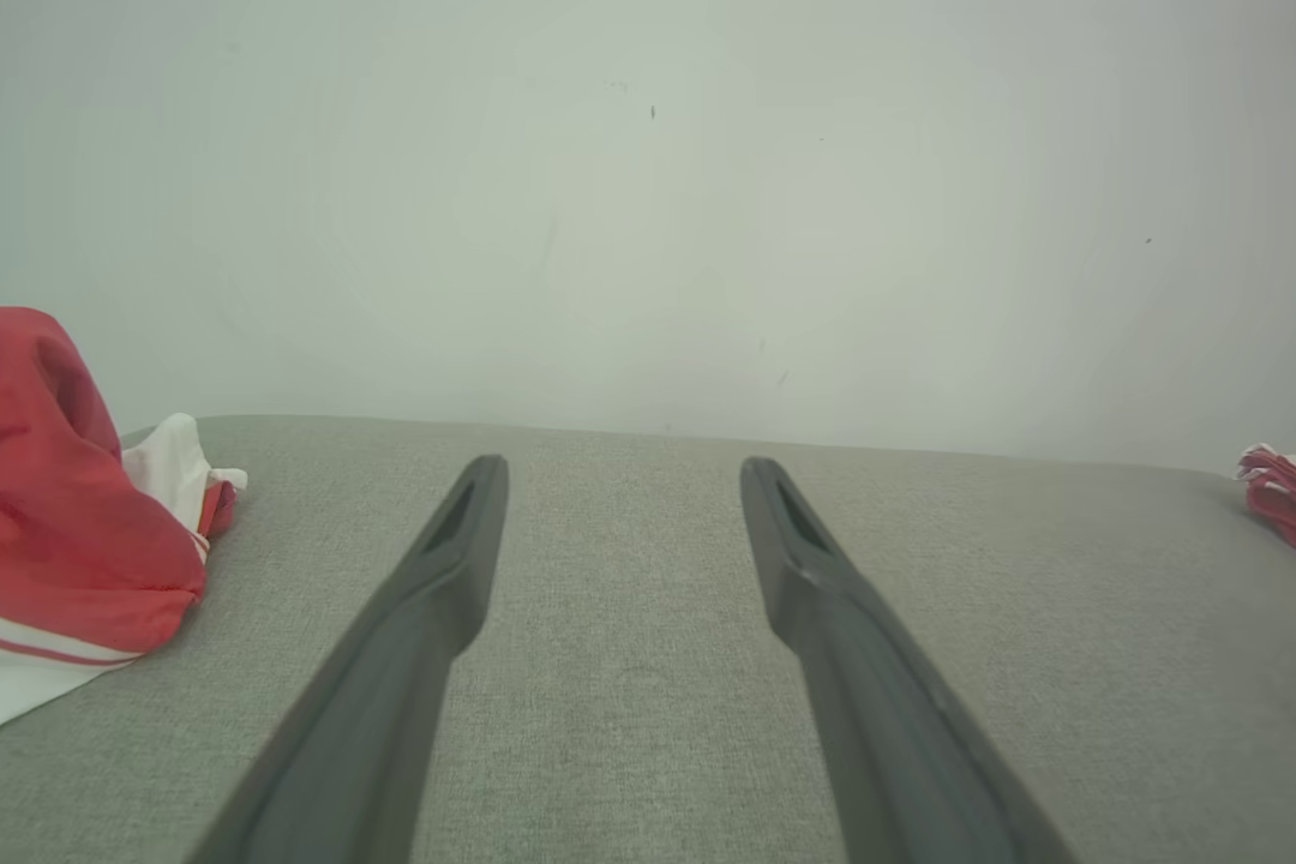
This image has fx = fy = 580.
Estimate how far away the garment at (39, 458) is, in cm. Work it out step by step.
True span ≈ 15.3 cm
Edges: (39, 312), (39, 703)
Span in the image = 703 - 312 = 391 px
Distance = focal length × true span / span in the image = 580 × 15.3 / 391 = 22.7 cm
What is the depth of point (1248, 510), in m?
0.476
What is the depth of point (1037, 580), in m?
0.338
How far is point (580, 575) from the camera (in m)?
0.302
